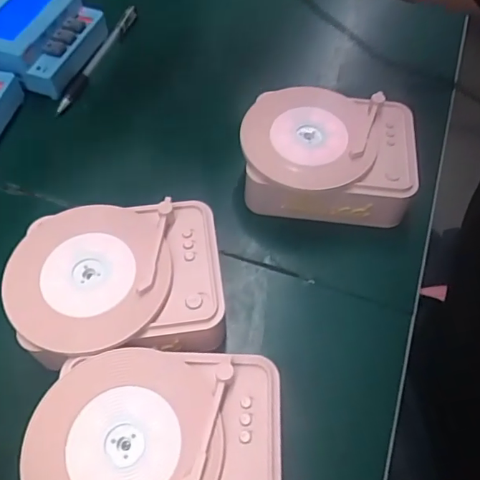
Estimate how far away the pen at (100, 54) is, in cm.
47.4
